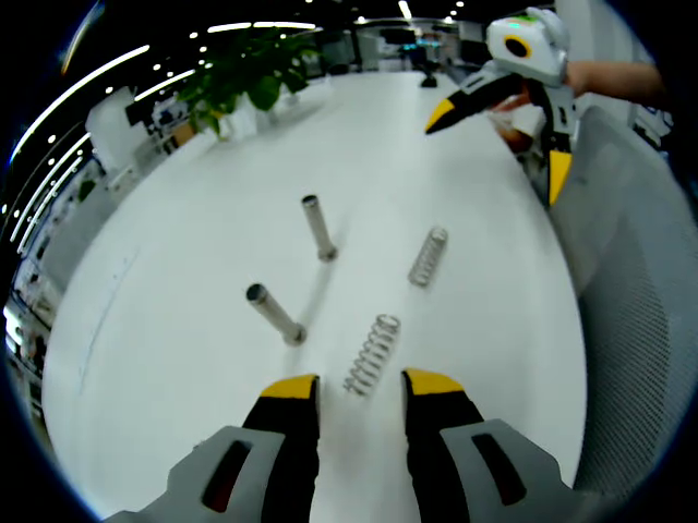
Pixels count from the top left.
Is the spring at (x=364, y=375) too wide to fit in the gripper, which opens to 1.3 inches?
Answer:
no
Relative to the spring at (x=364, y=375), how far left/right, up/down and forward/back is the metal pin at (x=260, y=299), using the camera's directions?
Answer:
left by 2.0 inches; up by 2.0 inches; back by 1.0 inches
